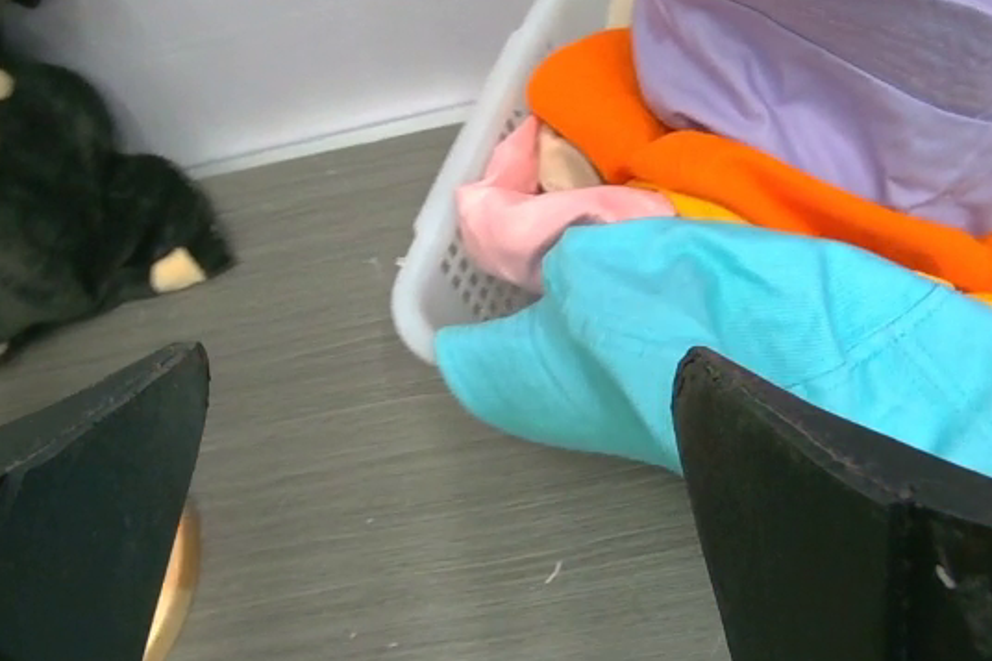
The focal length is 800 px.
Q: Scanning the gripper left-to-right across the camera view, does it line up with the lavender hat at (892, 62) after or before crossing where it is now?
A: After
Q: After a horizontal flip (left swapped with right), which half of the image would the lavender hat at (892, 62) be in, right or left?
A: Left
